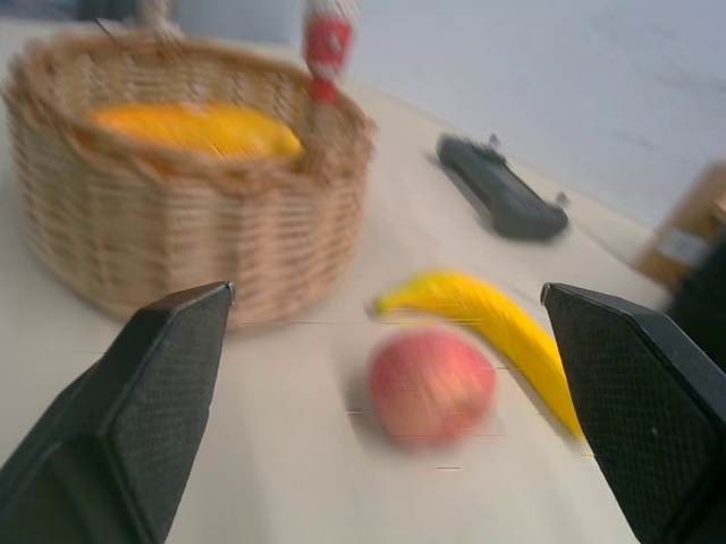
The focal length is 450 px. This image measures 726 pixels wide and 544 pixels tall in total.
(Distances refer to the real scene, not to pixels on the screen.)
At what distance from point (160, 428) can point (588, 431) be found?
7.3 cm

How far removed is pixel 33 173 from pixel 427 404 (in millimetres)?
213

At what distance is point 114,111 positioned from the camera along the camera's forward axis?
0.981 feet

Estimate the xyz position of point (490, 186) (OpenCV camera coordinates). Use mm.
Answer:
(150, -95, 503)

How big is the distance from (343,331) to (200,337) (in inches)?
7.29

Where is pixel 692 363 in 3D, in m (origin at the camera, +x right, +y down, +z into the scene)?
(0.048, 0.013, 0.063)

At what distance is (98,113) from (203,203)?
0.541ft

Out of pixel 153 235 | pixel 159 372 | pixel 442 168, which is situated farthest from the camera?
pixel 442 168

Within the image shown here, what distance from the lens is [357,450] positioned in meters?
0.204

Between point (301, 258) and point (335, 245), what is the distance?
26mm

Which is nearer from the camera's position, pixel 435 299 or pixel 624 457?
pixel 624 457

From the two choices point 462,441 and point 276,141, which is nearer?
point 462,441

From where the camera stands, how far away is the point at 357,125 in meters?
0.271

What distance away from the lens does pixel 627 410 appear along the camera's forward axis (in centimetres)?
7.1

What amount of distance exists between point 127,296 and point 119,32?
19.4cm

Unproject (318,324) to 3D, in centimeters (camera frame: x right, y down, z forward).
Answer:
(-2.3, 3.1, 26.3)

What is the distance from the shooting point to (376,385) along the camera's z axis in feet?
0.726

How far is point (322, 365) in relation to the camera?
0.239 m

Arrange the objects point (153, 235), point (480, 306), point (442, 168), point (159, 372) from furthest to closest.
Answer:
point (442, 168)
point (480, 306)
point (153, 235)
point (159, 372)

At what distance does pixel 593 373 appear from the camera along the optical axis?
3.18 inches

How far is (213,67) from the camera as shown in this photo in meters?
0.342

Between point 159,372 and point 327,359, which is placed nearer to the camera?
point 159,372

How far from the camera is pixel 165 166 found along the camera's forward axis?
182 millimetres
